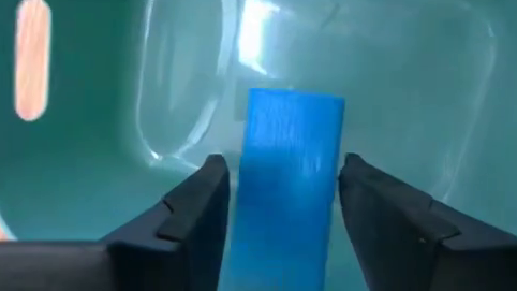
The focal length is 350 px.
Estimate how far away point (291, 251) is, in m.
0.097
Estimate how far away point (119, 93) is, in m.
0.183
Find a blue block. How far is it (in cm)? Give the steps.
Location: (289, 159)
Edge pixels: (238, 192), (330, 203)
Size in the image = sqrt((330 - 238)^2 + (203 - 192)^2) = 93 px
Physical size: about 2.6 cm
Distance from the camera = focal length * physical size / size in the image = 350 * 2.6 / 93 = 9.8 cm
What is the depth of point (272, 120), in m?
0.099
